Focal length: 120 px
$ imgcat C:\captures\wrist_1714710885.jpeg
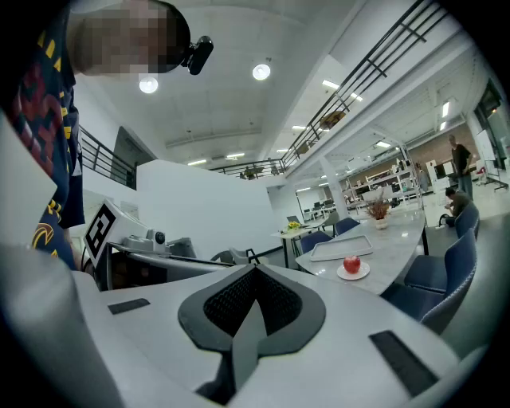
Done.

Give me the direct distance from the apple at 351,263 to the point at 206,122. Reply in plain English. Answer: The distance separating the apple at 351,263 and the point at 206,122 is roughly 644 cm.
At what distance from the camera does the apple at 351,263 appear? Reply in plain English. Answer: The z-distance from the camera to the apple at 351,263 is 41 cm.
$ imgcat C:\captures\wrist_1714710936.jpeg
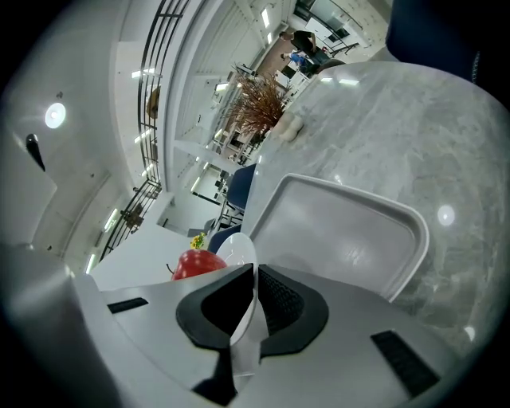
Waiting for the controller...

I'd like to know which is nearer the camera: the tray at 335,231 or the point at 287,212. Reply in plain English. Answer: Of the two, the tray at 335,231 and the point at 287,212, the one nearest the camera is the tray at 335,231.
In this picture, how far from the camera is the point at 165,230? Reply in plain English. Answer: The picture puts the point at 165,230 at a depth of 239 cm.
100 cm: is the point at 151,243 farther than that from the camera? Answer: Yes.
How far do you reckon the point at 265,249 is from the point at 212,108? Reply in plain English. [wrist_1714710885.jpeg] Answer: Between the point at 265,249 and the point at 212,108, the distance is 575 cm.
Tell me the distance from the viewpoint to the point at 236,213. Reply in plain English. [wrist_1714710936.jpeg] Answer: The point at 236,213 lies at roughly 195 cm from the camera.
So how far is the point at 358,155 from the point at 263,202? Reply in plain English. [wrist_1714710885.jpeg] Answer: distance from the point at 358,155 to the point at 263,202 is roughly 289 cm
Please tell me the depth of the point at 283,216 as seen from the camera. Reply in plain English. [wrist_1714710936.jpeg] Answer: Looking through the camera, the point at 283,216 is about 24 cm away.
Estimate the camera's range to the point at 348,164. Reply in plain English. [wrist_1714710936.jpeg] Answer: The camera's distance to the point at 348,164 comes out to 16 cm.
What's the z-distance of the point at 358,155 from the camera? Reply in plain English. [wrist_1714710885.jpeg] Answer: The camera sees the point at 358,155 at a depth of 230 cm.
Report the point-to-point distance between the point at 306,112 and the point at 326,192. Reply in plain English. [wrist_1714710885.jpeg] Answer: The distance of the point at 306,112 from the point at 326,192 is about 461 cm.
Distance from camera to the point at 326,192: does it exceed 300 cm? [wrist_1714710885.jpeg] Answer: Yes.
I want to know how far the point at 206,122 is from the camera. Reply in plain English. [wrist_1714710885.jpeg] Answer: Relative to the camera, the point at 206,122 sits at a depth of 462 cm.
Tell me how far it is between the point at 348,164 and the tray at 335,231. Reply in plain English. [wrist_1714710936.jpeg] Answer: Taking depth into account, the point at 348,164 and the tray at 335,231 are 11 cm apart.
